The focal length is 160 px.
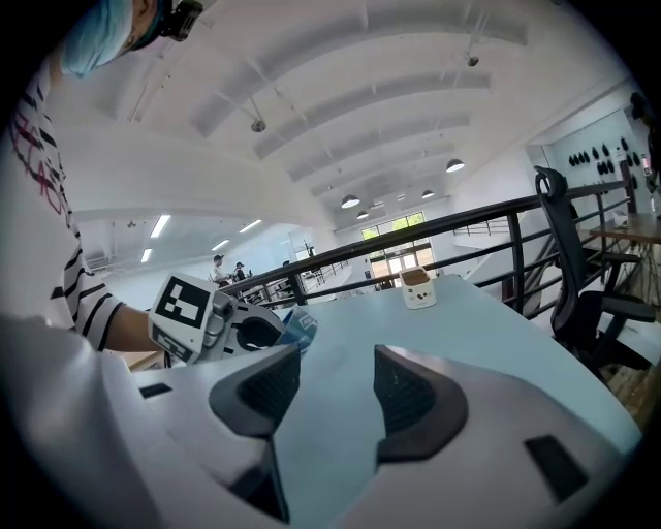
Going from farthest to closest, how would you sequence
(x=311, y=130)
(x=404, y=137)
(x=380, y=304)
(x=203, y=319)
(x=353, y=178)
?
1. (x=353, y=178)
2. (x=404, y=137)
3. (x=311, y=130)
4. (x=380, y=304)
5. (x=203, y=319)

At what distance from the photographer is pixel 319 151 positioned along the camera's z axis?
3.543 m

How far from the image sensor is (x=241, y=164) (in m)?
2.757

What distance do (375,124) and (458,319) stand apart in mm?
4488

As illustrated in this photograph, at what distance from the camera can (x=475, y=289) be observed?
16.47 inches

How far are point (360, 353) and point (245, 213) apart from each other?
349.6cm

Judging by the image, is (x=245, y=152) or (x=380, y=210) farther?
(x=380, y=210)

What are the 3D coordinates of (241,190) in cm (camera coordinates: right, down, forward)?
(-192.5, -161.2, 282.3)

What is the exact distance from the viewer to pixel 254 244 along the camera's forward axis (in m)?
5.796

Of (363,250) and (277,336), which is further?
(363,250)

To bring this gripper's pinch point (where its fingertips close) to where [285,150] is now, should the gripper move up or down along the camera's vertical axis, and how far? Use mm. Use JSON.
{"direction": "up", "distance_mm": 2875}

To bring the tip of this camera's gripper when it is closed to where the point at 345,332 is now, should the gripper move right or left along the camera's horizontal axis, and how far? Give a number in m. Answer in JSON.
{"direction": "right", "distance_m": 0.049}

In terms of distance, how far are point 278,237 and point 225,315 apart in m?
5.917

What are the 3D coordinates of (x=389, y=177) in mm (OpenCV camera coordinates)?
(2104, -3295, 5070)

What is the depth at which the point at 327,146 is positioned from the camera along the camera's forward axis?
3420 millimetres

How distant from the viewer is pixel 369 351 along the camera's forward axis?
0.347 meters

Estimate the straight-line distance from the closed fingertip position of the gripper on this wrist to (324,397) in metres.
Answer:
0.236

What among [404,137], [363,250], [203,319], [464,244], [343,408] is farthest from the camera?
[464,244]

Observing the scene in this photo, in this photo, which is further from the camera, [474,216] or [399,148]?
[399,148]

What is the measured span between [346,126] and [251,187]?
2.612 meters

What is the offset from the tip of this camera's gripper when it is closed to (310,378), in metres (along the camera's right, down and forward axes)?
(-0.043, 0.198, 0.199)

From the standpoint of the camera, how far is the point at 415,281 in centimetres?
48.0

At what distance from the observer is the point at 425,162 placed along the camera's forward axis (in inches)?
175.29

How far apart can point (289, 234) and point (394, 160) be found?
440.7 cm

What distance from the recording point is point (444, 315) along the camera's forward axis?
1.216 feet

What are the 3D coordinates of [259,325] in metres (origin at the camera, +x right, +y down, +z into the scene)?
(-0.111, 0.090, 0.218)

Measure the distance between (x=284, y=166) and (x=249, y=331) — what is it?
15.393 feet
